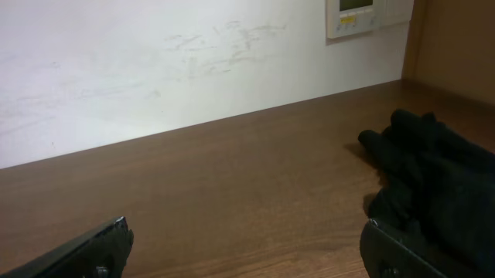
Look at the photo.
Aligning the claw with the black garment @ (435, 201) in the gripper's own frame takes 20 centimetres right and 10 centimetres down.
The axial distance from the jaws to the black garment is 14 centimetres.
